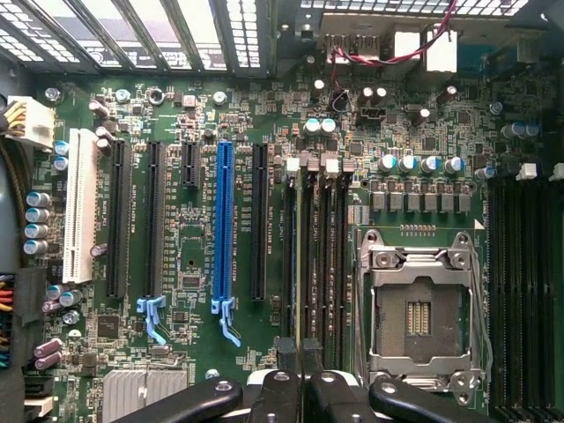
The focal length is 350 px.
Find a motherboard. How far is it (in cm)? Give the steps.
Position in the image: (224, 218)
Opposite edges: (26, 249), (554, 237)
Size in pixels = √((554 - 26)² + (249 - 237)²) = 528 px
True size ≈ 31.3 cm
Depth = focal length · true size / size in pixels = 350 · 31.3 / 528 = 20.7 cm
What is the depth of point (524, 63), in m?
0.195
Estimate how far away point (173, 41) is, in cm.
17.7
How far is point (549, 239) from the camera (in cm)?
21.0
